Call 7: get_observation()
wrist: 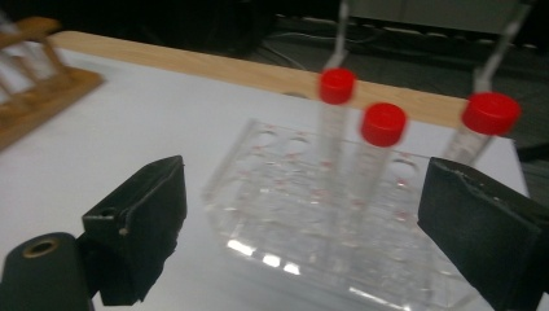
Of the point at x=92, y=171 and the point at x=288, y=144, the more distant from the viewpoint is the point at x=92, y=171.
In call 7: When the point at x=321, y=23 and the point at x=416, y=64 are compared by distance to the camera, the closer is the point at x=416, y=64.
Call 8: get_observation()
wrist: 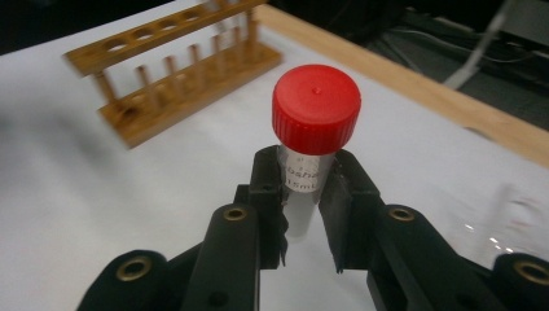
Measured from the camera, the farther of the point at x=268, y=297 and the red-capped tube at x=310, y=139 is the point at x=268, y=297.
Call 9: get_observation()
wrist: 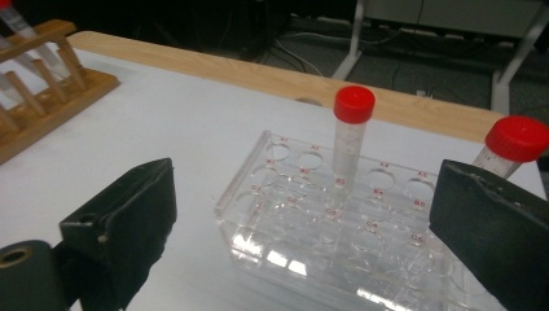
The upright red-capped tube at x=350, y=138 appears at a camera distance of sixteen centimetres.
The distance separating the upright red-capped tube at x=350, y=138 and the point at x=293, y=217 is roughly six centimetres.
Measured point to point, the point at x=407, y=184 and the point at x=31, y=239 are thirty-one centimetres apart.
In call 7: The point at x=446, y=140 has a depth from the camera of twenty-nine centimetres.
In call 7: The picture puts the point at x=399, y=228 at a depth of fifteen centimetres.
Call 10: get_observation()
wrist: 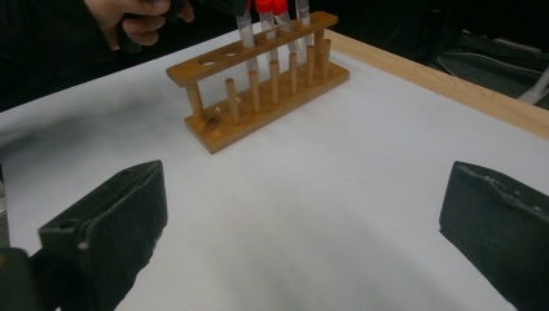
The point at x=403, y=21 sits one hundred thirty-nine centimetres from the camera.
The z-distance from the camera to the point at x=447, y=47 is one hundred sixty-nine centimetres.
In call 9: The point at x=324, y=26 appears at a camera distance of one hundred ninety-nine centimetres.
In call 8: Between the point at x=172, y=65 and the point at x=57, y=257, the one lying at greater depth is the point at x=172, y=65.
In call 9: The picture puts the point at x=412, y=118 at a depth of thirty-six centimetres.
